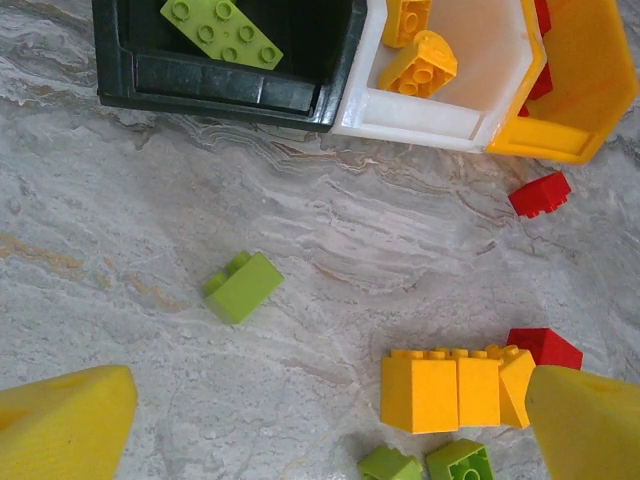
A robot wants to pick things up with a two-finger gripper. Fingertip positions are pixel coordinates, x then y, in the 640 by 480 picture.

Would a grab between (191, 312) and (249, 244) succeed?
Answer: Yes

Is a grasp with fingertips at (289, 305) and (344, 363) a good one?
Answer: No

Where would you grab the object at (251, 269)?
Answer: [[203, 255], [264, 319]]

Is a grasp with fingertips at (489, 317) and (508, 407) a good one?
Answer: No

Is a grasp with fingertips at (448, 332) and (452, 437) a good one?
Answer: Yes

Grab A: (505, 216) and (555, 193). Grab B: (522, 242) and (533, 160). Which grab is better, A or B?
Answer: A

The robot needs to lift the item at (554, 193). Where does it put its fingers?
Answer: [[497, 180], [555, 222]]

